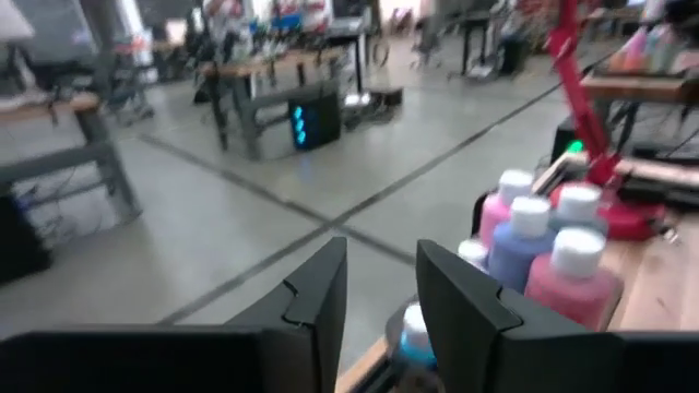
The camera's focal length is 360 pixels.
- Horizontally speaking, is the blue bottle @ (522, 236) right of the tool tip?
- Yes
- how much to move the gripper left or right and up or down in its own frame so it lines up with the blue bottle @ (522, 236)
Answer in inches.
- 4.8 inches right, 2.6 inches down
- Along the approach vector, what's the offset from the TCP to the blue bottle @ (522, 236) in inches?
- 6.1 inches
